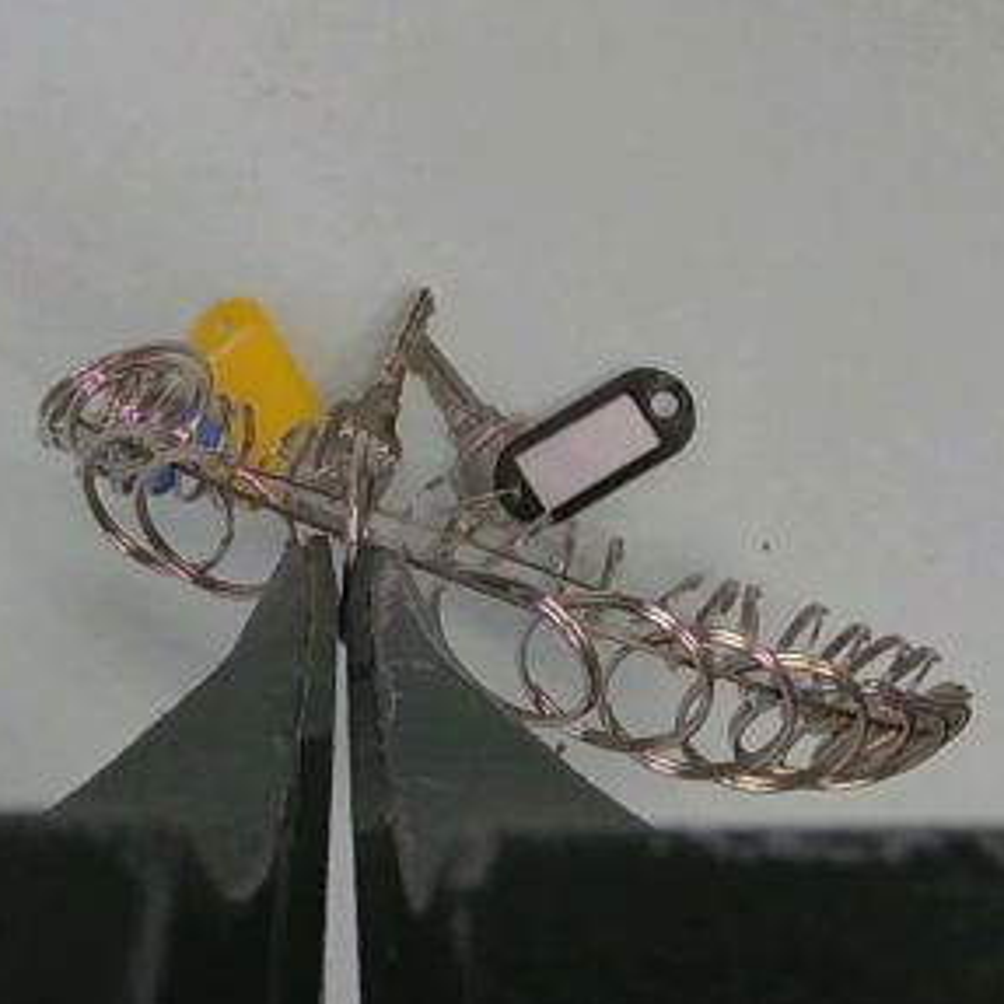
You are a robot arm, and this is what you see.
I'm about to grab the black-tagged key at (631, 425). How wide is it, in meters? 0.02
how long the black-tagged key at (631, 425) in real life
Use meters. 0.05
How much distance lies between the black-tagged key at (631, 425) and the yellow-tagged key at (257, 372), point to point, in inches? 3
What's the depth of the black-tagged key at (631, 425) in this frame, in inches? 12
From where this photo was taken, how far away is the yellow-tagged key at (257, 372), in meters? 0.32
